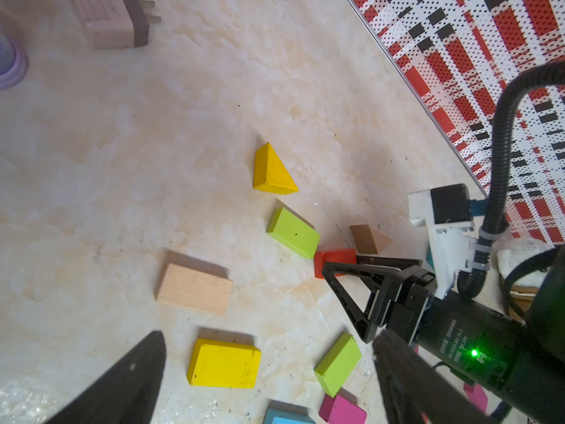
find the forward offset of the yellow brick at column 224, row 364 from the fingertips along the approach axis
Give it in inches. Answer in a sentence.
The axial distance from the jaws to the yellow brick at column 224, row 364 is 2.6 inches.
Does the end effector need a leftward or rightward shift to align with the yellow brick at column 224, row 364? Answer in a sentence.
Relative to the end effector, the yellow brick at column 224, row 364 falls on the left.
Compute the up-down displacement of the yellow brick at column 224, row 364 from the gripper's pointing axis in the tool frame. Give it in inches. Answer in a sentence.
For the arm to point straight at the yellow brick at column 224, row 364, its up/down shift in the gripper's own frame is 4.6 inches down.
